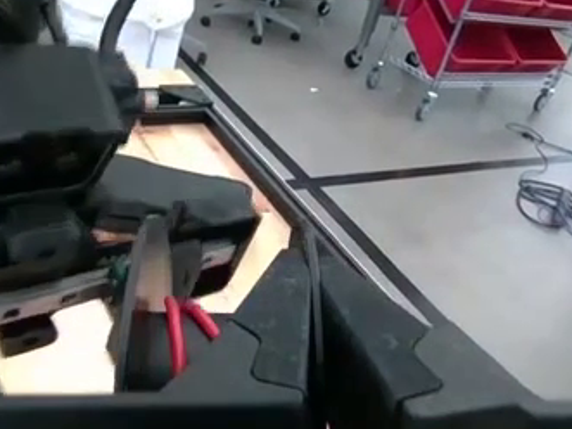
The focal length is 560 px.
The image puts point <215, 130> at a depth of 0.74 m.
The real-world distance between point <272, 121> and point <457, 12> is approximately 1.15 m.
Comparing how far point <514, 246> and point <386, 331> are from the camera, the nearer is point <386, 331>.
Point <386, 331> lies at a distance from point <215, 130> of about 0.69 m.
